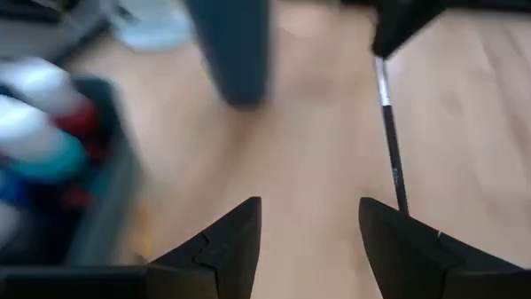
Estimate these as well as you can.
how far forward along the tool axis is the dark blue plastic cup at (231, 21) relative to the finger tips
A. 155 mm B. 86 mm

A

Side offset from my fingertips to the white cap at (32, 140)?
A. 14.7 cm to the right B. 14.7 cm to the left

B

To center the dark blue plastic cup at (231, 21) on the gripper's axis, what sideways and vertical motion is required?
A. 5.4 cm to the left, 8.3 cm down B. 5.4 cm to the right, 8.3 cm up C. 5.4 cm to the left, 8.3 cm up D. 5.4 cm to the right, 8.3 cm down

C

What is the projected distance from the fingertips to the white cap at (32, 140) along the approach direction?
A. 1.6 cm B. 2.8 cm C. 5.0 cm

C

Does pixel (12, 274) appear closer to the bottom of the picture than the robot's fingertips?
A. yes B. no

A

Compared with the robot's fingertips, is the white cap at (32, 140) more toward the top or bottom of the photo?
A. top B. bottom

A

